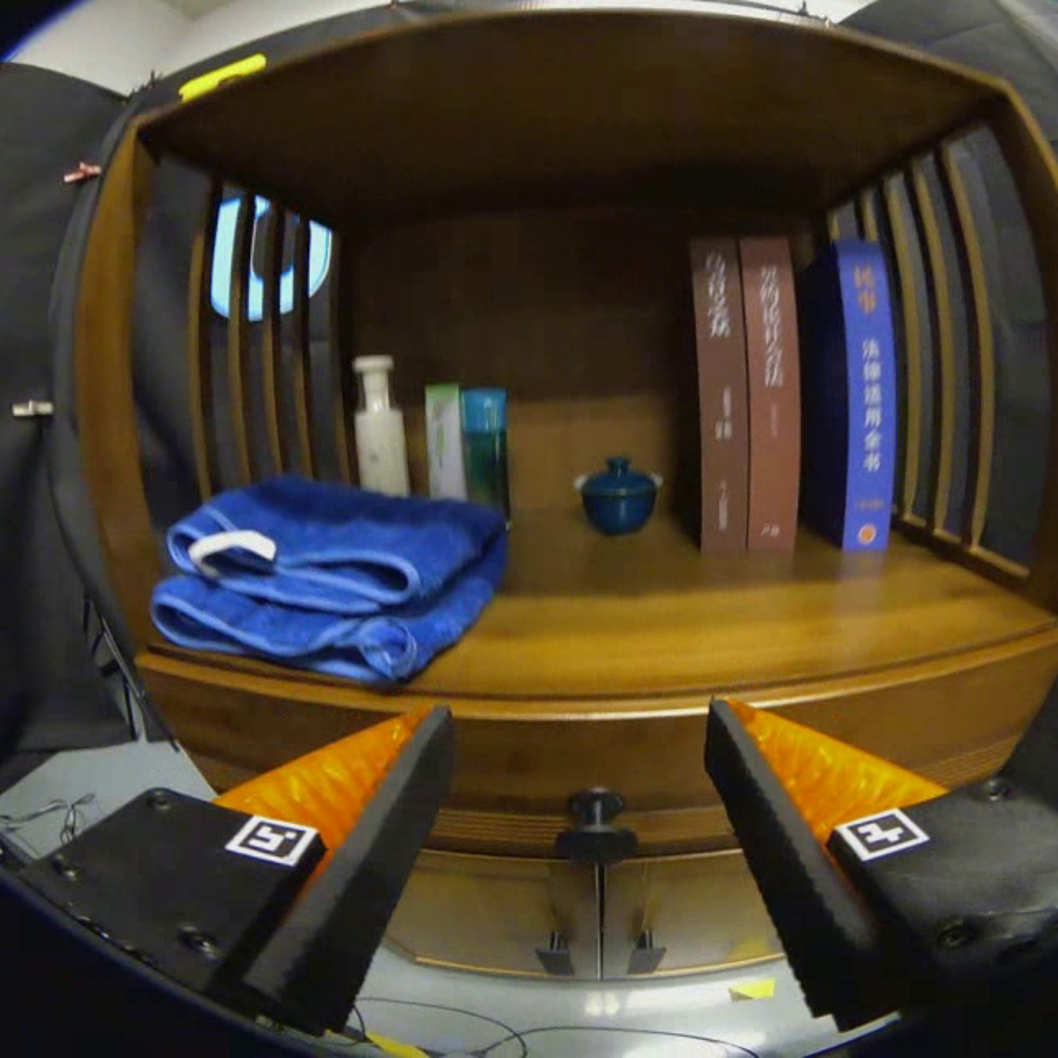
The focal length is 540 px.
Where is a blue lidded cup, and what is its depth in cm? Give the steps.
Location: (618, 498)
Edges: (586, 520), (653, 473)
Size in the image = √((653 - 586)² + (520 - 473)²) = 82 px
Actual size ≈ 7.1 cm
Depth = focal length · actual size / size in the image = 540 · 7.1 / 82 = 46.8 cm
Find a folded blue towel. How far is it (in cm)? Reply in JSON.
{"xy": [333, 575], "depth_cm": 24.6}
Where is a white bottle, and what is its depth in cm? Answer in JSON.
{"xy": [379, 428], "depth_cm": 43.1}
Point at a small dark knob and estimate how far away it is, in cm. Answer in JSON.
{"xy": [596, 813], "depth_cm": 19.8}
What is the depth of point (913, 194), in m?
0.301
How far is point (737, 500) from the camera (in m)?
0.386
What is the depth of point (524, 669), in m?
0.239
